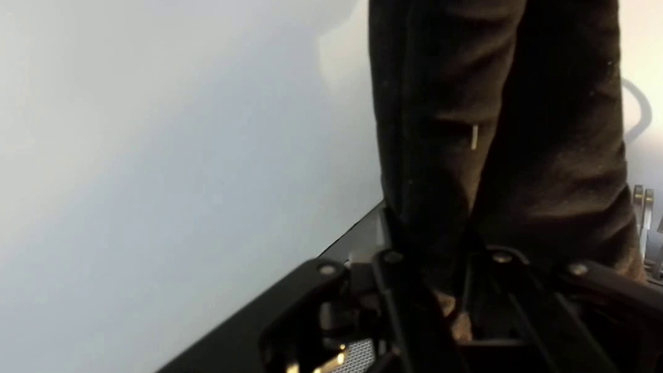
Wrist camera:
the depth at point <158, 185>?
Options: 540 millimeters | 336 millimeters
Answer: 336 millimeters
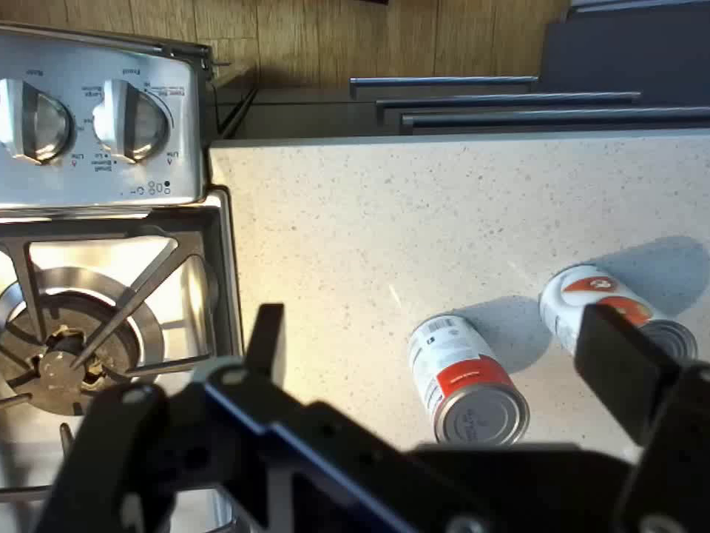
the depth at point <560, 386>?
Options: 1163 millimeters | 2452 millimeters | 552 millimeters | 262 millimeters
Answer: 552 millimeters
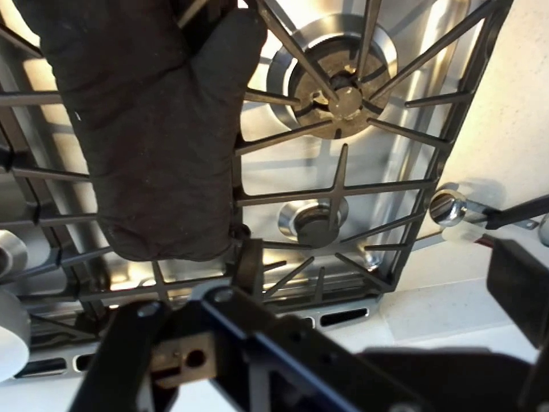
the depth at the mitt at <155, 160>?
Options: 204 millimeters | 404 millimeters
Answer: 404 millimeters
